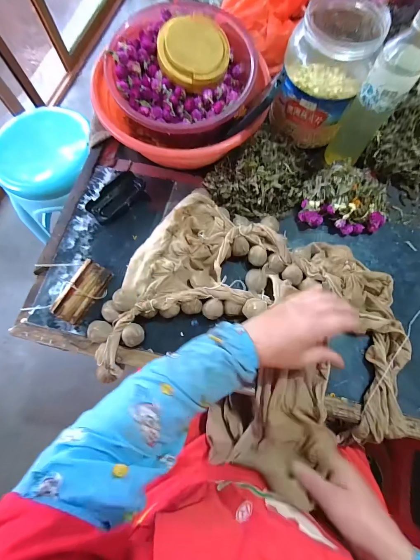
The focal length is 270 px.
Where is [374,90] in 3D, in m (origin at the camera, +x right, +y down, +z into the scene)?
(0.231, -0.267, 0.375)

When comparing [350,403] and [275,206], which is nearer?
[350,403]

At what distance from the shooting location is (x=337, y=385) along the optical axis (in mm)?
394

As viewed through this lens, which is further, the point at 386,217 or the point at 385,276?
the point at 386,217

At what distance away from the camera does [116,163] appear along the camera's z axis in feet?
1.71

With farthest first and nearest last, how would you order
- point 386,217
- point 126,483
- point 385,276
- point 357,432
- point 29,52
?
point 29,52, point 386,217, point 385,276, point 357,432, point 126,483

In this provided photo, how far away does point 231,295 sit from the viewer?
39.3 centimetres

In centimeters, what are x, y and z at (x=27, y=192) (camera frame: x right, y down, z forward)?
(-51.8, -24.7, 75.5)

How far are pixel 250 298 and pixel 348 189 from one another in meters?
0.25

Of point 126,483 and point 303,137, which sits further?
point 303,137

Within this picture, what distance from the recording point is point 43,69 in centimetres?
163.1

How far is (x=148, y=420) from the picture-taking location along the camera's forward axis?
26.9cm

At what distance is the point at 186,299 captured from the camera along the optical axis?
39.4 cm

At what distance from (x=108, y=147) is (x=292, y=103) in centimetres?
35.2

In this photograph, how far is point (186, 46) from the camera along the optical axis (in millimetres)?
436

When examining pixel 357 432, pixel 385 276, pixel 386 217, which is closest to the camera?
pixel 357 432

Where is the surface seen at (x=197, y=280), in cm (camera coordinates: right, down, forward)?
(-1.9, 0.0, 41.0)

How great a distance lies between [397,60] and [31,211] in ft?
2.90

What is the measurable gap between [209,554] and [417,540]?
0.85 metres

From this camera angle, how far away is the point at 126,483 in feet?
0.79

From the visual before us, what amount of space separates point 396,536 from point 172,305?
358 mm

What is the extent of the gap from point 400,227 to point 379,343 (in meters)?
0.22

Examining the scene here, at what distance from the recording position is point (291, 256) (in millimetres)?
418
